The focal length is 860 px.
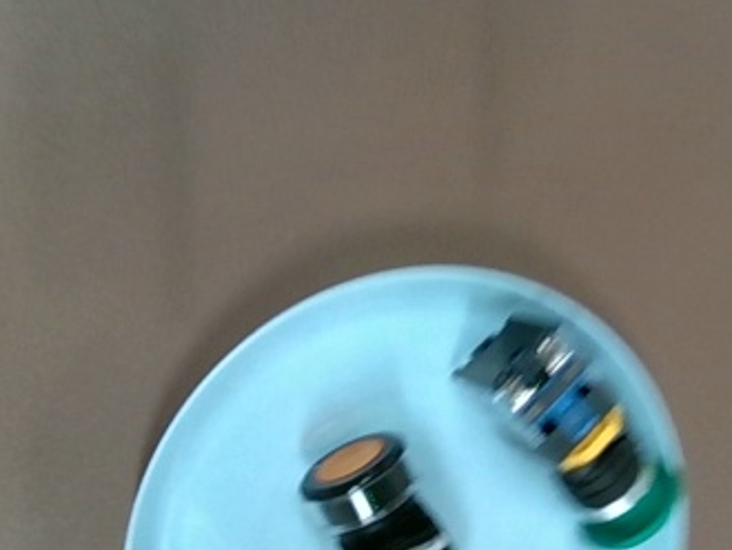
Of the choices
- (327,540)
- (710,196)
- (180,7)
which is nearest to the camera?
(180,7)

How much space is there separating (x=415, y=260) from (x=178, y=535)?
0.371 feet

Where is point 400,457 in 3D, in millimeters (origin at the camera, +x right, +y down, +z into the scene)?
(11, 56, 260)

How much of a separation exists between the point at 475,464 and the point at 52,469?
13.3 centimetres

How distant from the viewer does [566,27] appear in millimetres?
285

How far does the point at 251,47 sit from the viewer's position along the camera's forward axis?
0.861 ft

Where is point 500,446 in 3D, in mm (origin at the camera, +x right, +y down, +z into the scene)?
(46, 59, 289)

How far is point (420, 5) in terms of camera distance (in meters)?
0.273

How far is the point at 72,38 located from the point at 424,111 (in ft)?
0.347

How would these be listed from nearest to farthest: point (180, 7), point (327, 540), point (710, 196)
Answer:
point (180, 7) < point (327, 540) < point (710, 196)

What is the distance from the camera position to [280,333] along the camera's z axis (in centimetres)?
25.9

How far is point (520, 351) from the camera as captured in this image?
0.856 feet

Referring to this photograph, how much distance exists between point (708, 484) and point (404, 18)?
7.93 inches

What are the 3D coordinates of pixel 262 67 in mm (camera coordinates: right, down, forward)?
(-31, -62, 264)

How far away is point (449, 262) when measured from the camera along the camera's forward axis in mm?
282

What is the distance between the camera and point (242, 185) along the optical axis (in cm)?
26.5

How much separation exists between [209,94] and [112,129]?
30 millimetres

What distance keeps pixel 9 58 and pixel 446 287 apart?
142mm

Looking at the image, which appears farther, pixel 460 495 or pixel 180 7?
pixel 460 495

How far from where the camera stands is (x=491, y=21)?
27.9cm

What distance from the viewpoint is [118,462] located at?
0.864 feet

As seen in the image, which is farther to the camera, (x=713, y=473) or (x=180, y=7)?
(x=713, y=473)
